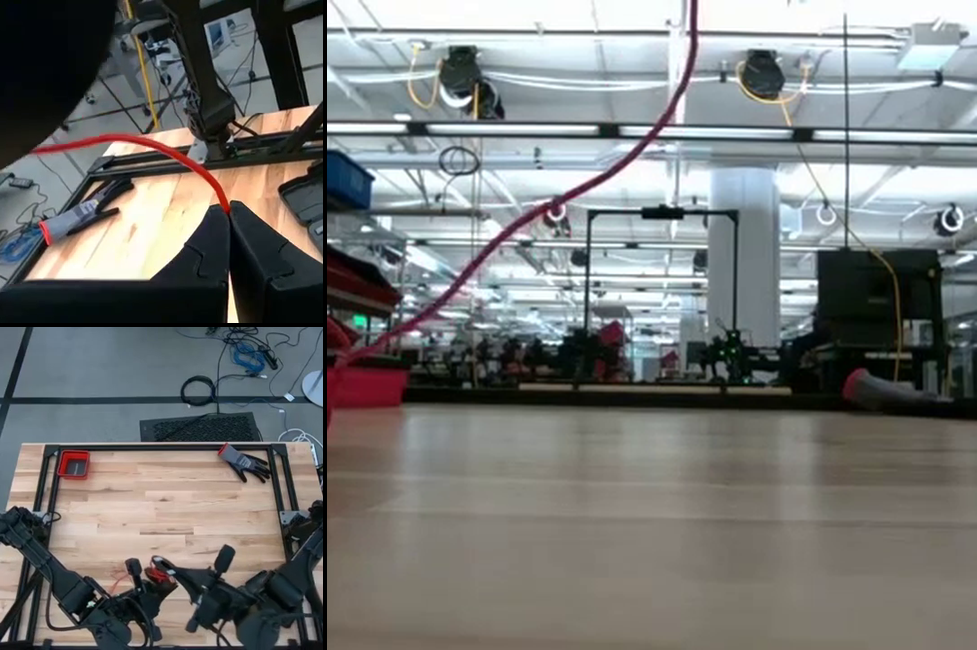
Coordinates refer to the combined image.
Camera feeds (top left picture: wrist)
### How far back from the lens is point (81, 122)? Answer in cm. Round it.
About 370 centimetres

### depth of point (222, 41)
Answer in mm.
About 2440 millimetres

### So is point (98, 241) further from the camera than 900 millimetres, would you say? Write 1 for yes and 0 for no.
0

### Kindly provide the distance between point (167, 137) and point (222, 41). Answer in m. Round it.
About 1.87 metres

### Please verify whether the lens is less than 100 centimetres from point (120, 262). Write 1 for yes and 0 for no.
1

